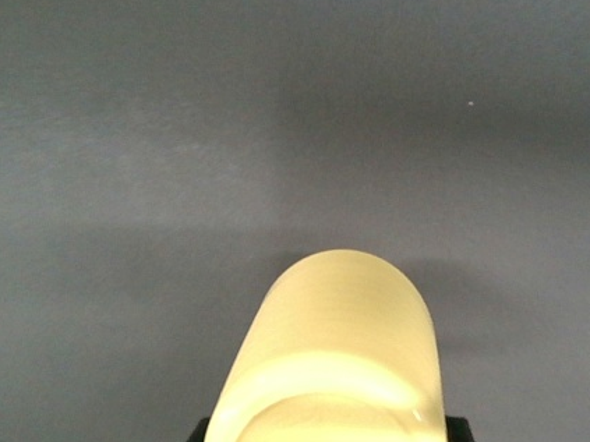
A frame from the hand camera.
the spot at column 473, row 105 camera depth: 23.9 centimeters
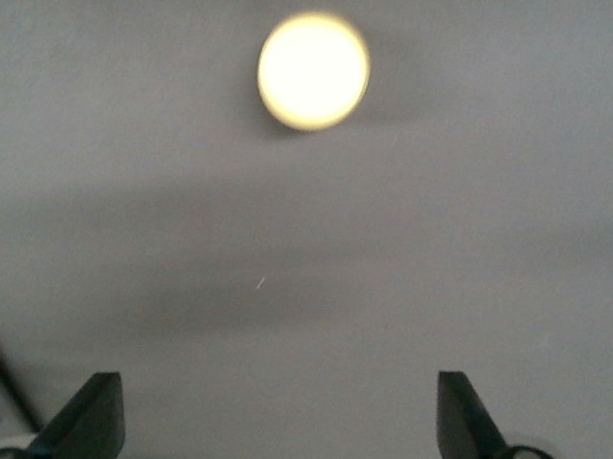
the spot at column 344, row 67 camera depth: 27.3 centimeters
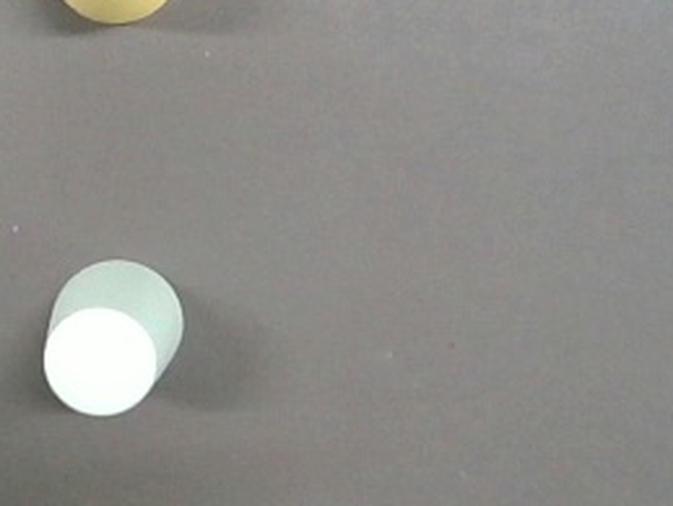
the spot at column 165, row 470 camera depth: 59.4 centimeters
